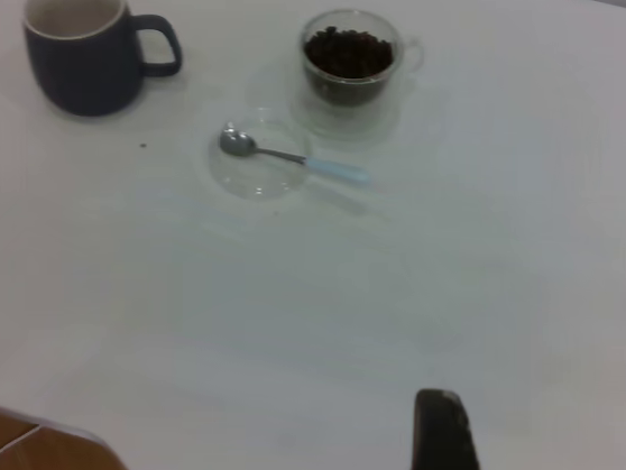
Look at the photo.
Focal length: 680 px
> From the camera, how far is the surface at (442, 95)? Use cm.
62.9 centimeters
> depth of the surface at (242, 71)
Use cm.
63.1 centimeters
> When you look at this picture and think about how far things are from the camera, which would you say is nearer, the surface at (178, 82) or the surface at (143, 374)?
the surface at (143, 374)
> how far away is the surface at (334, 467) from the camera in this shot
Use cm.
44.4 centimeters
